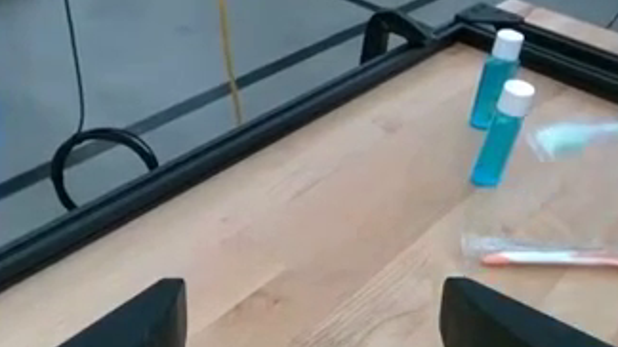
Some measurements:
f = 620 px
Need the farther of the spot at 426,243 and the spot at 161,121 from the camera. spot at 161,121
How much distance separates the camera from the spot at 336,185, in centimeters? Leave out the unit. 52.0
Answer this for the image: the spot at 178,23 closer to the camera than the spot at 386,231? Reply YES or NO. NO
